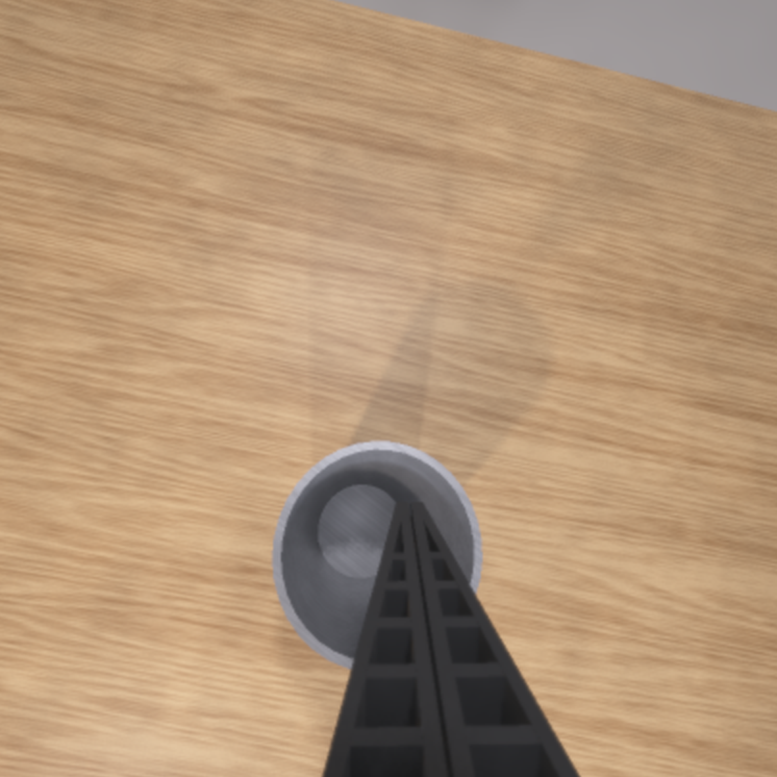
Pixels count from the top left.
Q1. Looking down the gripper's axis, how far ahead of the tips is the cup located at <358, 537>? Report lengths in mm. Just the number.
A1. 111

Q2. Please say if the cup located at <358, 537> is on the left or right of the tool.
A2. left

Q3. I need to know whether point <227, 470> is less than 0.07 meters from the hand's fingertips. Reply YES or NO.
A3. NO

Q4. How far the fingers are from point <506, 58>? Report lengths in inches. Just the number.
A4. 15.0

